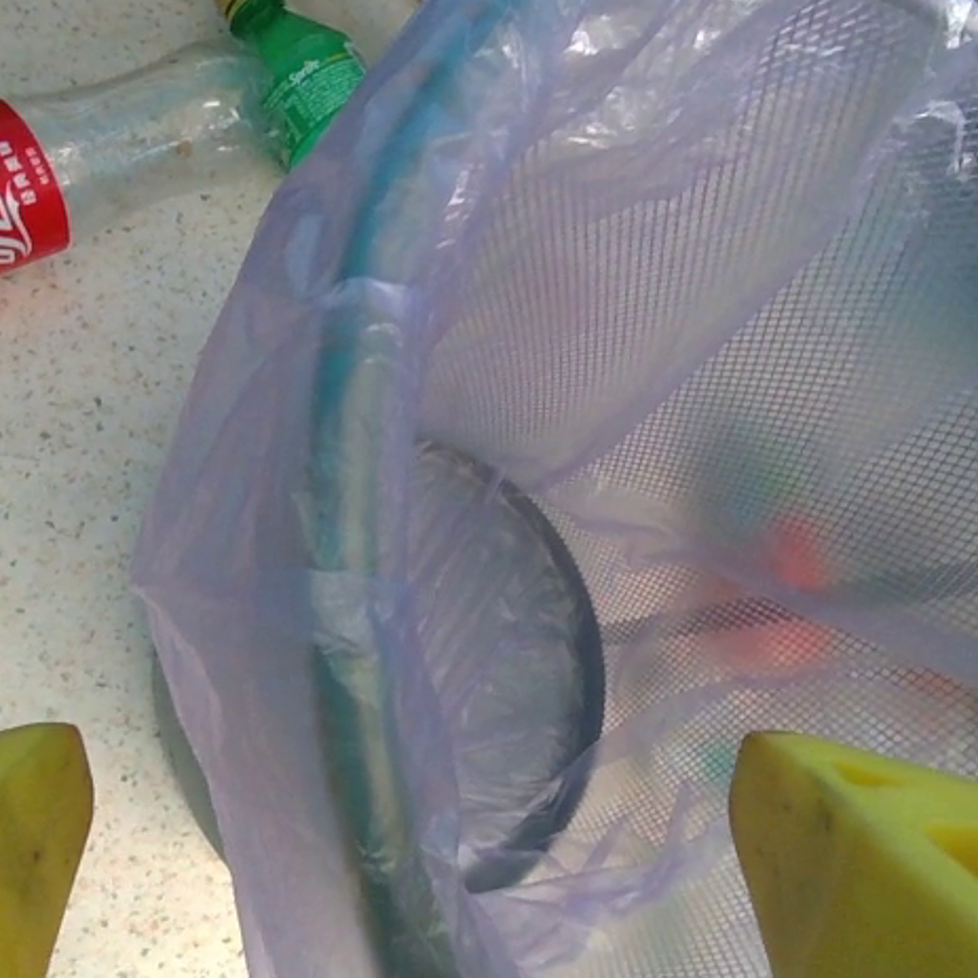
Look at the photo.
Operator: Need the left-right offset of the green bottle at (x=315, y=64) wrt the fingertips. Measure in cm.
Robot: 4.6 cm to the left.
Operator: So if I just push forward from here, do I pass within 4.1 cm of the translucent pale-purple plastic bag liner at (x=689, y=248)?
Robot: Nope.
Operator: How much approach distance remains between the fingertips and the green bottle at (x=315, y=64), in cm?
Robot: About 35.9 cm.
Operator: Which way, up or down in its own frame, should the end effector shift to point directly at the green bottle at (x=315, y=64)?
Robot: Up.
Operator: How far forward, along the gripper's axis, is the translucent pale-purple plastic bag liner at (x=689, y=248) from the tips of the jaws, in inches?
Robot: About 6.7 in.
